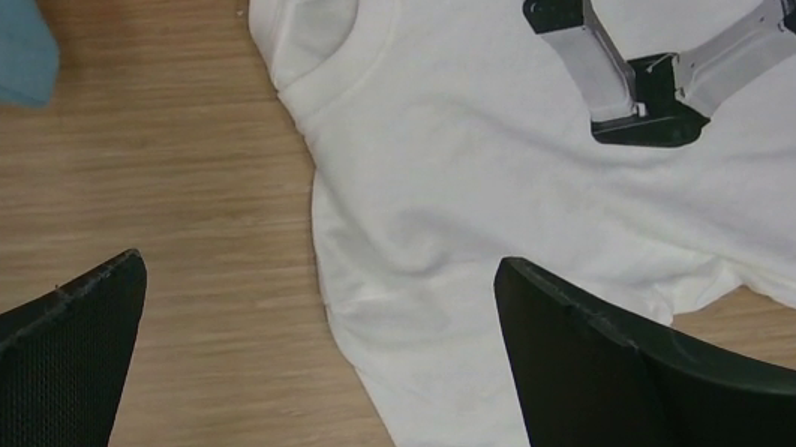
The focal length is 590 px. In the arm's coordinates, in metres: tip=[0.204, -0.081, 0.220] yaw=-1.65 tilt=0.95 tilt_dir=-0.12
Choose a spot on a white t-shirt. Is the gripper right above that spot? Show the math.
White t-shirt: at (442, 120)
Where the gripper would land: (306, 249)
Gap right in the image ≈ 0.085 m
Gap up in the image ≈ 0.081 m
Image right, in the arm's axes = (cos(yaw), sin(yaw)) = (cos(-1.65), sin(-1.65)) = (-0.079, -0.997)
Image up, in the arm's axes = (-sin(yaw), cos(yaw)) = (0.997, -0.079)
Move = gap right × image right + gap up × image up = 0.085 × (-0.079, -0.997) + 0.081 × (0.997, -0.079) = (0.074, -0.091) m
Goal = tip + move = (0.204, -0.081) + (0.074, -0.091) = (0.278, -0.172) m
Distance to move = √(0.074² + (-0.091)²) = 0.117 m
Lined up (within 0.02 m)? 0.117 ≥ 0.02, so no
